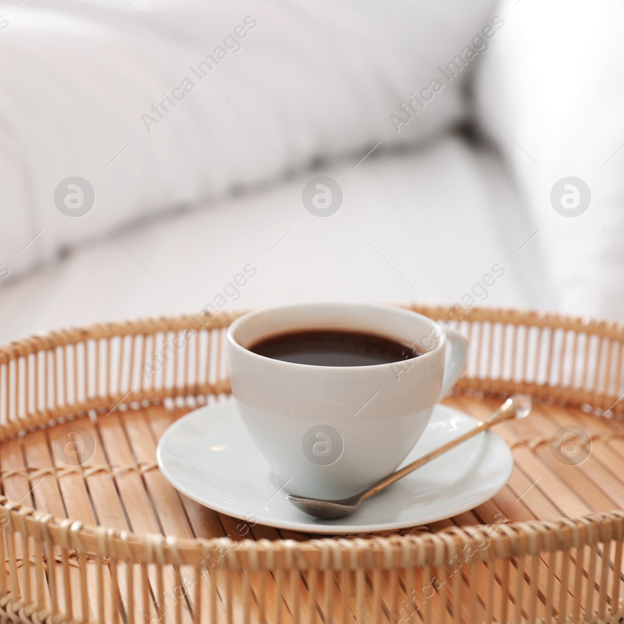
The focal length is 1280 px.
Question: What does the black coffee in cup at (333, 347) measure lengthwise? (in centimetres) Round it. Leave out the unit.
Answer: 7

Question: will need to grip the white ceramic cup at (340, 401), how wide is it
(in centimetres) Round it. Leave out the unit.
Answer: 9

Question: If you measured the white saucer with a tape, what would you get along its longest side? (in centimetres) Round it. Leave out the unit.
Answer: 14

